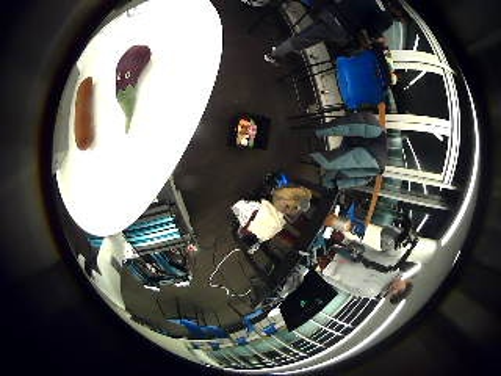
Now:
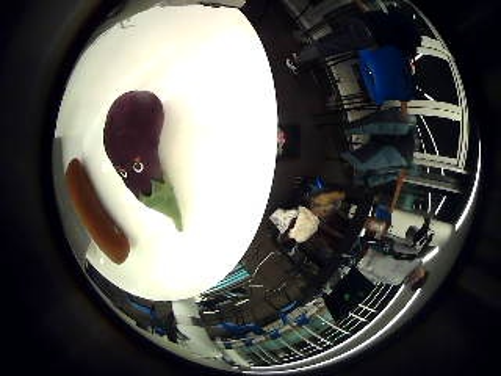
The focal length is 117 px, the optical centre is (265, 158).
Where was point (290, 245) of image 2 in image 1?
[250, 240]
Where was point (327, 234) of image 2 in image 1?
[291, 235]
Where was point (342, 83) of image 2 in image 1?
[325, 95]
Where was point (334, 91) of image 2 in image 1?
[316, 100]
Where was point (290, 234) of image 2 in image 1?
[250, 227]
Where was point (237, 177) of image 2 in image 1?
[174, 103]
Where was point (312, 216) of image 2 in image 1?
[276, 213]
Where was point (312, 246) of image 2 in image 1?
[276, 249]
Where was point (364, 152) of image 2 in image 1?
[332, 152]
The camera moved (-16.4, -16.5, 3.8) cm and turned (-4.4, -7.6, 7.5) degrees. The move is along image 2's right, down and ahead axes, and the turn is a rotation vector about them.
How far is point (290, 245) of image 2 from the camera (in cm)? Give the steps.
Same point in image 1: (250, 240)
Lens distortion: too large to triangulate
Depth by eye ≈ 105.3 cm
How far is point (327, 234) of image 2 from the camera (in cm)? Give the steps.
Same point in image 1: (291, 235)
Lens distortion: too large to triangulate
Depth by eye ≈ 114.8 cm
